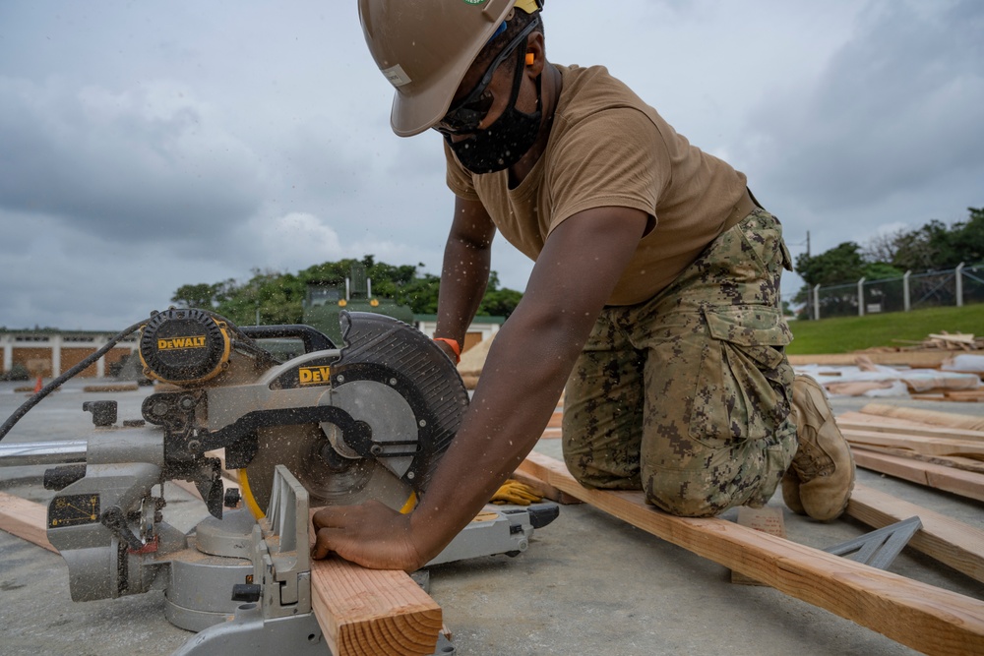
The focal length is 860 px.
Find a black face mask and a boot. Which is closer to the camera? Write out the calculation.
Black face mask: at (501, 135), depth ≈ 112.5 cm
Boot: at (818, 456), depth ≈ 147.0 cm
Depths: 112.5 < 147.0
Closer: black face mask
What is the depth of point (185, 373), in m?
1.093
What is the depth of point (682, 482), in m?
1.267
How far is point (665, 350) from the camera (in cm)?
131.9
